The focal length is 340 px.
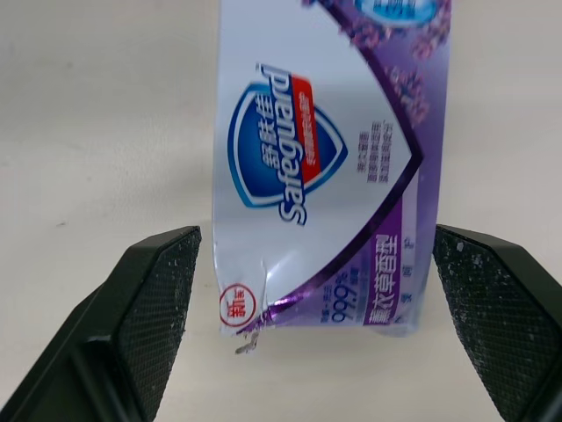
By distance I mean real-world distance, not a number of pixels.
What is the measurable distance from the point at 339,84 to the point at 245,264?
0.05 meters

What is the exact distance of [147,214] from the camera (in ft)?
0.38

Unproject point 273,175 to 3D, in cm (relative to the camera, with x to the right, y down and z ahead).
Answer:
(-0.2, -1.0, 9.3)

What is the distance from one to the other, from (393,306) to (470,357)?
2.2cm

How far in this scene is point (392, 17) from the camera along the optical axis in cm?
8.9

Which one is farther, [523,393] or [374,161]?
[374,161]

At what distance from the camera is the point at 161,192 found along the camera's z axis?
0.12m

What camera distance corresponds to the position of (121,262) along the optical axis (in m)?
0.07

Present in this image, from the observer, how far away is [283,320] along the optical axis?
0.09 metres

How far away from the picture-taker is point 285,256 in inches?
3.75

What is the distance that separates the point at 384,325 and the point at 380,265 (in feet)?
0.06

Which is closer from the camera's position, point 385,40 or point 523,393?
point 523,393

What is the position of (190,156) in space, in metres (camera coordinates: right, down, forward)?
(-0.031, -0.019, 0.114)

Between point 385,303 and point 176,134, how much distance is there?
84 mm

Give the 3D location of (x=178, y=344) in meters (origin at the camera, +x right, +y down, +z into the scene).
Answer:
(-0.026, 0.033, 0.084)

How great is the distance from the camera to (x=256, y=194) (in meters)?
0.09

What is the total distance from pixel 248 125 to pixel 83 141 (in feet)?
0.20

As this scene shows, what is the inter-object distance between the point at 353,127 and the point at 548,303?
0.190 feet

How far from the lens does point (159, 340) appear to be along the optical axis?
72 mm

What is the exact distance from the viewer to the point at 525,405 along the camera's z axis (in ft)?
0.21
